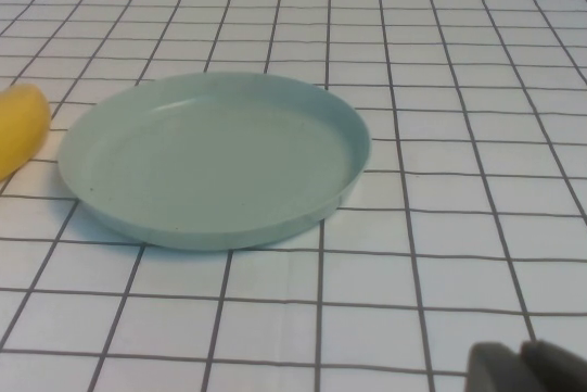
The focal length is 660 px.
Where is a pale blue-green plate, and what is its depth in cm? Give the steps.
Position in the image: (212, 154)
Edge pixels: (59, 161), (367, 161)
Apparent size = 367 - 59 = 308 px
True size: about 18.7 cm
Depth = focal length * true size / apparent size = 660 * 18.7 / 308 = 40.1 cm
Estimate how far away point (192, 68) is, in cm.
53.6
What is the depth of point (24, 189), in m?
0.408
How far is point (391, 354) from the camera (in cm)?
30.5
